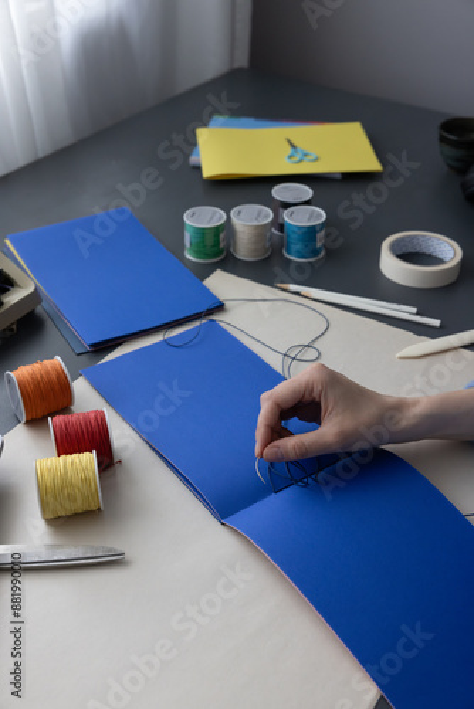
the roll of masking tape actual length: 79 mm.
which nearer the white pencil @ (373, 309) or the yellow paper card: The white pencil.
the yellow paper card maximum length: 198 mm.
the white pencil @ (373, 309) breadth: 7 mm.
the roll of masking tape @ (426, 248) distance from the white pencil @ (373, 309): 113 mm.
